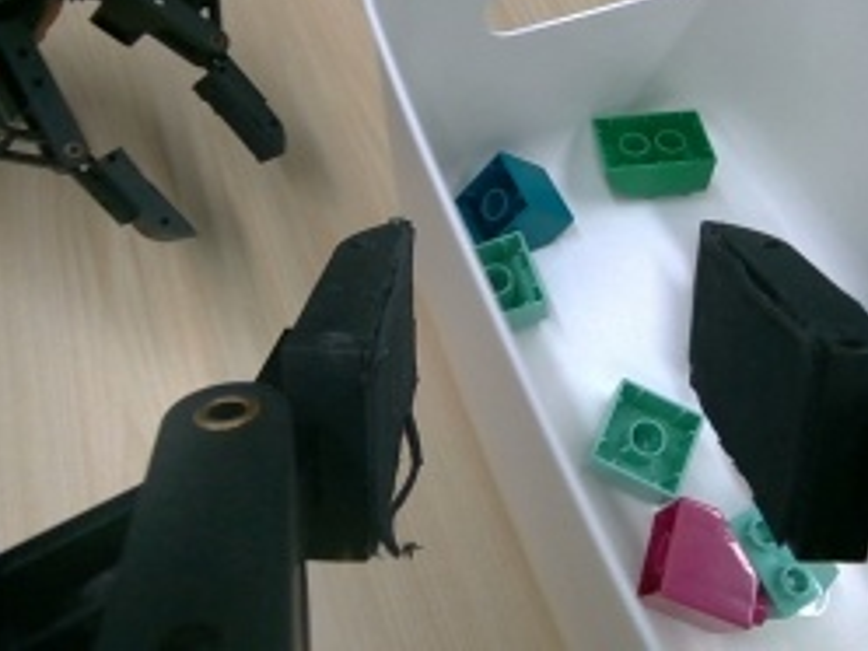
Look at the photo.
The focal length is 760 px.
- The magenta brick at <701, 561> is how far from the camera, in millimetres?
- 234 millimetres
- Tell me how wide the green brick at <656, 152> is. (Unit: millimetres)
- 46 millimetres
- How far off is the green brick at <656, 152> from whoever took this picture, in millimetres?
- 324 millimetres
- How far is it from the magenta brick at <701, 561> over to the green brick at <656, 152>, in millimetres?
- 163 millimetres
